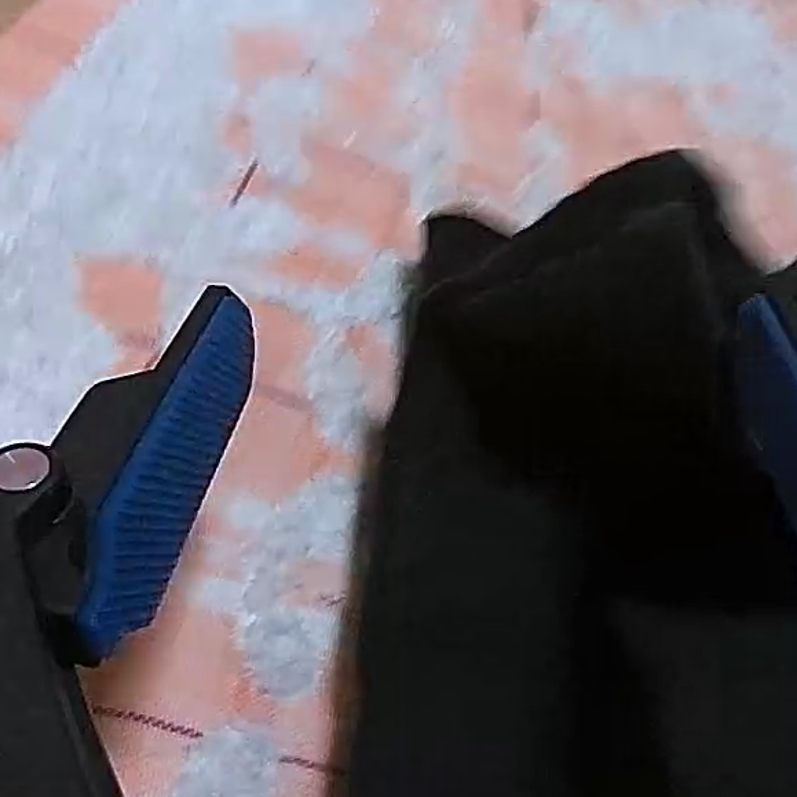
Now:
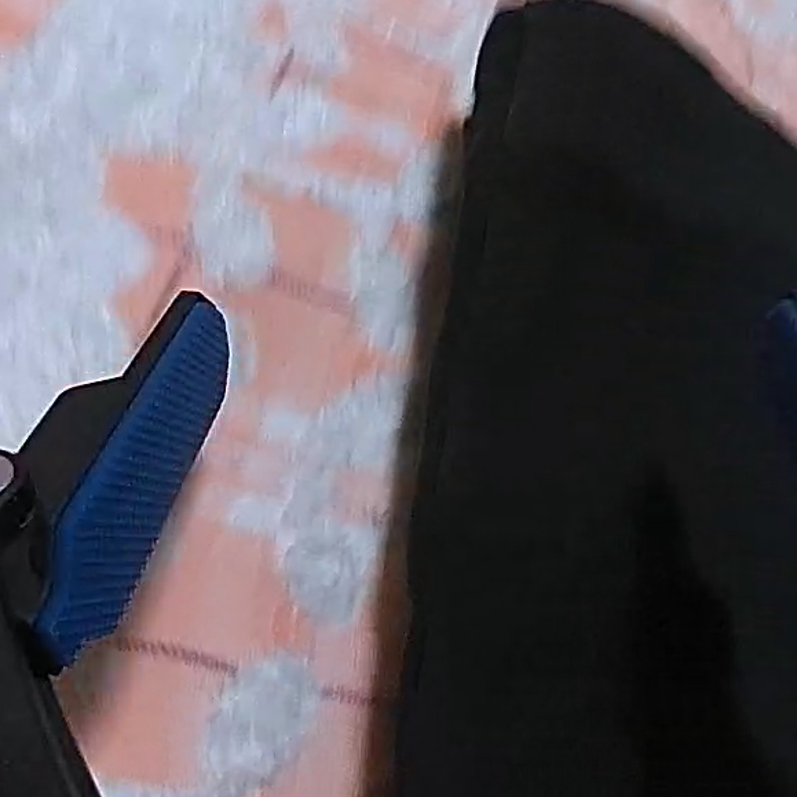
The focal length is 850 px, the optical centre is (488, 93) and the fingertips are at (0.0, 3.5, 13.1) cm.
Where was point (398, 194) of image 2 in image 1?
[354, 299]
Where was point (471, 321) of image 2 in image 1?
[423, 411]
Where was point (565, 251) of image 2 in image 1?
[509, 354]
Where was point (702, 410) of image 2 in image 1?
[641, 501]
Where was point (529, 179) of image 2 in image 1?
[480, 280]
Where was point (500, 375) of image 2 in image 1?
[446, 471]
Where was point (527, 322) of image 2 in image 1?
[473, 422]
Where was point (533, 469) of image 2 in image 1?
[477, 558]
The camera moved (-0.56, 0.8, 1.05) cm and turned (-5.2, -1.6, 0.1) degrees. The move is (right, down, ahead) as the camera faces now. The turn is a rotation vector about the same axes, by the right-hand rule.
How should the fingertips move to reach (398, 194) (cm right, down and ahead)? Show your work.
Same point in image 1: (354, 299)
Lens distortion: too large to triangulate
Depth by eye ≈ 18.9 cm
Right of the camera = (x - centre x) × depth / focal length = (398 - 488) × 18.9 / 850 = -2.0 cm
Down from the camera = (y - centre y) × depth / focal length = (194 - 93) × 18.9 / 850 = 2.2 cm
From the fingertips = (right, down, depth) - fingertips = (-2.0, 2.2, 18.9) - (0.0, 3.5, 13.1) = (-2.0, -1.3, 5.8) cm
Between the fingers? no
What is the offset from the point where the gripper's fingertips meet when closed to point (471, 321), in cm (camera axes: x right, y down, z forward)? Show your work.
Same point in image 1: (423, 411)
Lens distortion: too large to triangulate
Depth by eye ≈ 14.6 cm
Right of the camera = (x - centre x) × depth / focal length = (471 - 488) × 14.6 / 850 = -0.3 cm
Down from the camera = (y - centre y) × depth / focal length = (321 - 93) × 14.6 / 850 = 3.9 cm
From the fingertips = (right, down, depth) - fingertips = (-0.3, 3.9, 14.6) - (0.0, 3.5, 13.1) = (-0.3, 0.4, 1.5) cm
Between the fingers? maybe
